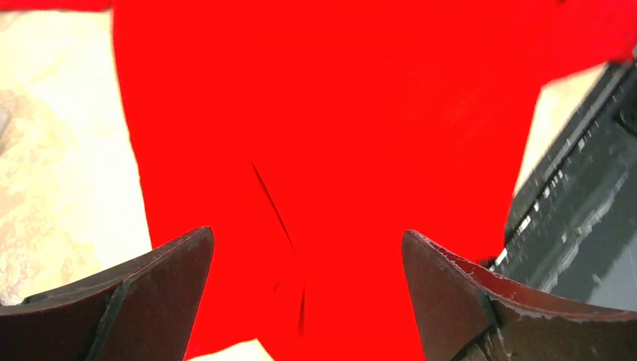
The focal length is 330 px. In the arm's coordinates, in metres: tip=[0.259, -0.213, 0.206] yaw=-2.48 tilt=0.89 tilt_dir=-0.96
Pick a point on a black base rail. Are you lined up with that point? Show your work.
Black base rail: at (578, 195)
Going straight down, the gripper lands at: (304, 215)
Offset right in the picture ≈ 0.312 m
Offset up in the picture ≈ 0.021 m
Picture right, in the arm's axes = (cos(yaw), sin(yaw)) = (cos(-2.48), sin(-2.48)) = (-0.789, -0.614)
Picture up, in the arm's axes = (-sin(yaw), cos(yaw)) = (0.614, -0.789)
Move = offset right × picture right + offset up × picture up = 0.312 × (-0.789, -0.614) + 0.021 × (0.614, -0.789) = (-0.233, -0.208) m
Target = tip + move = (0.259, -0.213) + (-0.233, -0.208) = (0.026, -0.421) m
Distance to move = √((-0.233)² + (-0.208)²) = 0.312 m
Lined up (within 0.02 m)? 0.312 ≥ 0.02, so no
